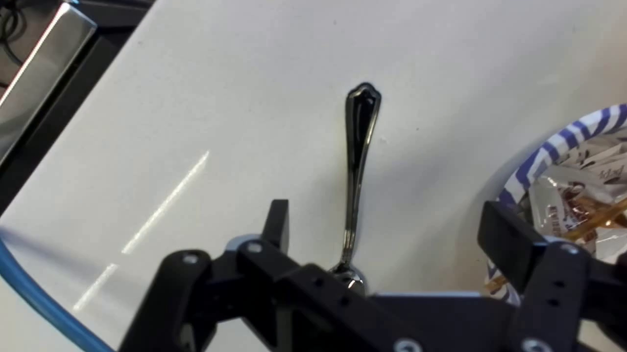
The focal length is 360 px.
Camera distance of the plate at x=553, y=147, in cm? Roughly 19.0cm.
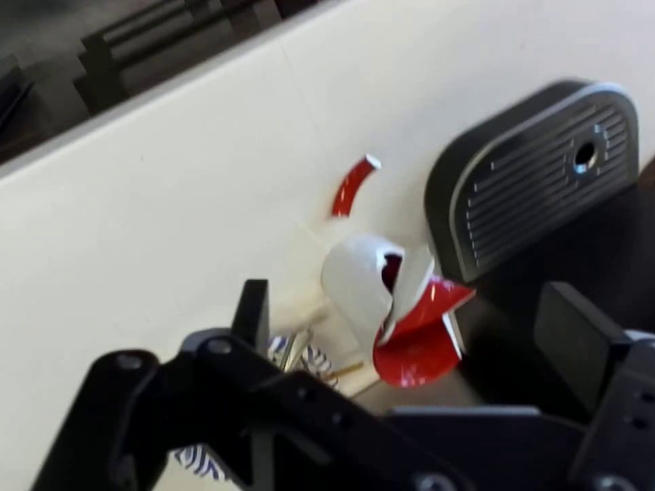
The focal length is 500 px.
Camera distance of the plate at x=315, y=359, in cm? Roughly 41.5cm.
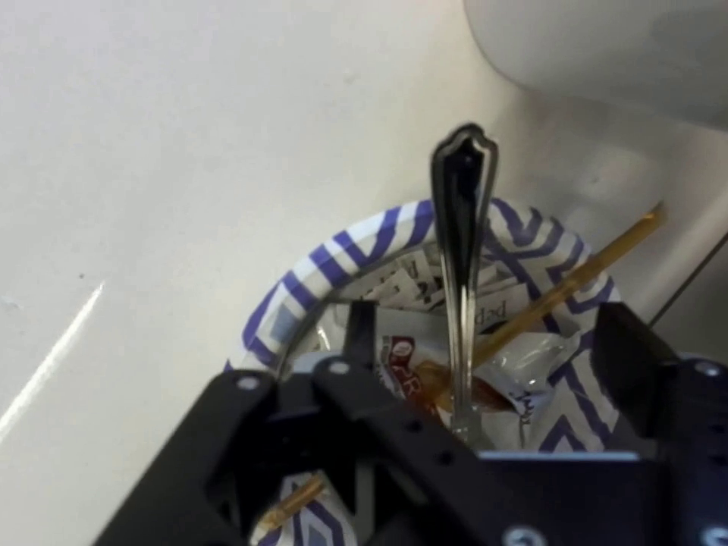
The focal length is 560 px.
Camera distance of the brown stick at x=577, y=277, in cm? Roughly 17.7cm.
